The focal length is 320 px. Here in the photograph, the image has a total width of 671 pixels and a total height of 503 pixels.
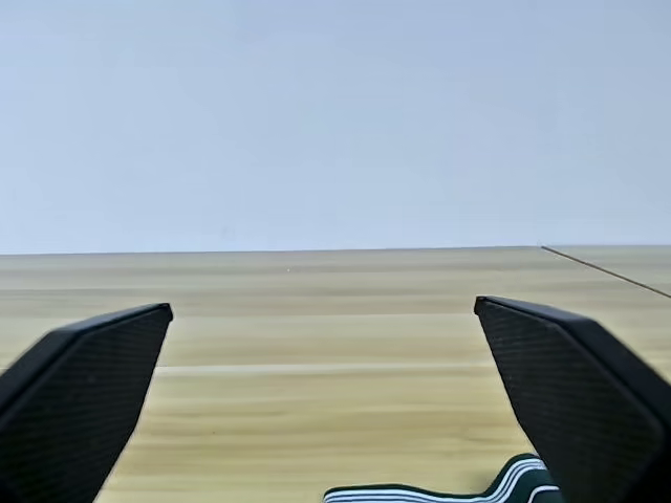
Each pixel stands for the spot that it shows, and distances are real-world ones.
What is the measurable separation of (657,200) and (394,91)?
549 millimetres

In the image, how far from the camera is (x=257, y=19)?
0.510 m

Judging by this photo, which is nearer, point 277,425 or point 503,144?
point 277,425

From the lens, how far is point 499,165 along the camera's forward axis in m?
0.571

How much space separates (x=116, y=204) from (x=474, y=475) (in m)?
0.719

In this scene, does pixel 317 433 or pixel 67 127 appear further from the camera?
pixel 67 127

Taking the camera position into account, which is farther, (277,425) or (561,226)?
(561,226)

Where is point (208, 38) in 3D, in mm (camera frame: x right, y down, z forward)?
(-206, -380, 521)

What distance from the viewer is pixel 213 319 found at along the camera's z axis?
1.338 ft

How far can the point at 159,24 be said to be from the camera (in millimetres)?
513

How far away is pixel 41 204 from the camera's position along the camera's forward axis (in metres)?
0.619

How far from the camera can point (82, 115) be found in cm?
56.3

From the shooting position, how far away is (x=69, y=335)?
0.062m

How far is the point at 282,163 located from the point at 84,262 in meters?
0.438

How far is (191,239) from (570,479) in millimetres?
700

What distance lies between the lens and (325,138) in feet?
1.863

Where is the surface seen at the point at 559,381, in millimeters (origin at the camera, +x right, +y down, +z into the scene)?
(46, 23, 65)

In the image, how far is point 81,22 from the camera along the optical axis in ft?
1.660

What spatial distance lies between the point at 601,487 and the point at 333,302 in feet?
1.261

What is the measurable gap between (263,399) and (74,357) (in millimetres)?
225

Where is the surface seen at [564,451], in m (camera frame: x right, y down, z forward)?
(0.046, 0.036, 0.063)
